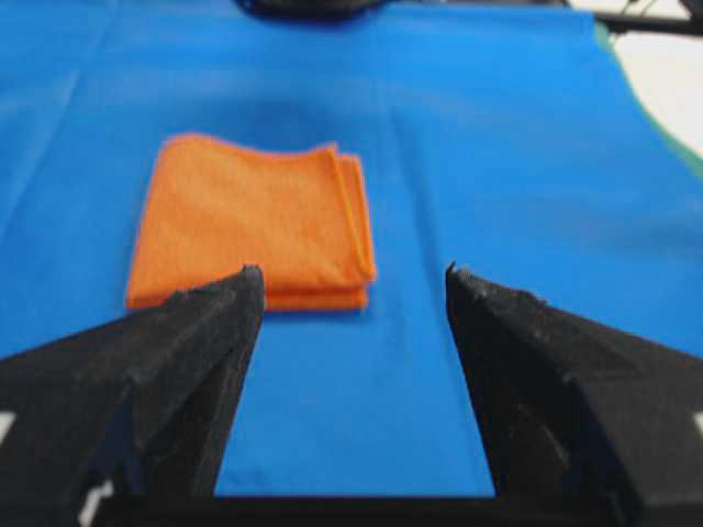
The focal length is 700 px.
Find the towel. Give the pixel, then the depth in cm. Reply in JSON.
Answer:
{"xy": [247, 221], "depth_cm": 45.7}

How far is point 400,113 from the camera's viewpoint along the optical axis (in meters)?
0.61

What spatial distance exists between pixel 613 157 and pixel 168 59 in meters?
0.41

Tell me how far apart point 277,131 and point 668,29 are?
1.713 feet

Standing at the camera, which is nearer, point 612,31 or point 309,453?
point 309,453

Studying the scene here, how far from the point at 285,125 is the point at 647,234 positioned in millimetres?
294

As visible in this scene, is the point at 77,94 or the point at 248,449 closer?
the point at 248,449

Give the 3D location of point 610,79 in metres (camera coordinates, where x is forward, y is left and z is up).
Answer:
(0.687, -0.267, 0.177)

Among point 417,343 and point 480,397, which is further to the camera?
point 417,343

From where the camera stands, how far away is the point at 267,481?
0.34m

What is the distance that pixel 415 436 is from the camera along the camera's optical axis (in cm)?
36.5

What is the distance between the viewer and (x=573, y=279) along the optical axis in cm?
46.4

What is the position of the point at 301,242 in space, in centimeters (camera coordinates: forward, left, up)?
(44.8, 2.4, 1.1)

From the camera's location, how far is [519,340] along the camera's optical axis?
112 millimetres

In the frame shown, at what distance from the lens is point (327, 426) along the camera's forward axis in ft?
1.20

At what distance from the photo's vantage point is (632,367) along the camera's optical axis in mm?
96

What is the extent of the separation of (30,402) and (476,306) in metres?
0.08

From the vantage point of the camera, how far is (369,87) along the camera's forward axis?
63.8 centimetres
